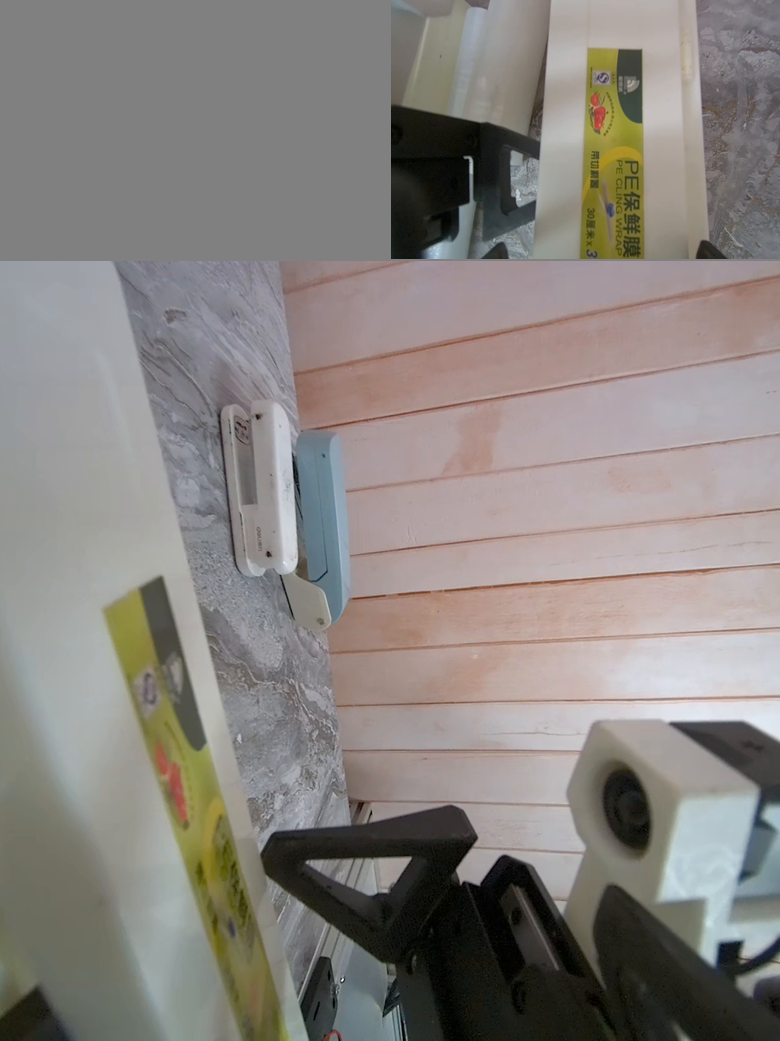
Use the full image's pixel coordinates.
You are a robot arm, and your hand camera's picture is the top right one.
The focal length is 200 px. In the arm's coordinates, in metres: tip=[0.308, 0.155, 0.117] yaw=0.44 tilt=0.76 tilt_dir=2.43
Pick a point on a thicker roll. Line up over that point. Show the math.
Thicker roll: at (516, 37)
Spot straight below the gripper: (611, 249)
Error right in the picture ≈ -0.118 m
Error up in the picture ≈ 0.172 m
Picture right, in the arm's axes = (cos(yaw), sin(yaw)) = (cos(0.44), sin(0.44)) = (0.905, 0.426)
Picture up, in the arm's axes = (-sin(yaw), cos(yaw)) = (-0.426, 0.905)
Move = error right × picture right + error up × picture up = -0.118 × (0.905, 0.426) + 0.172 × (-0.426, 0.905) = (-0.180, 0.105) m
New position = tip + move = (0.308, 0.155) + (-0.180, 0.105) = (0.128, 0.260) m
Length of the move = √((-0.180)² + 0.105²) = 0.208 m
Lined up before the move (within 0.02 m)? 0.208 ≥ 0.02, so no
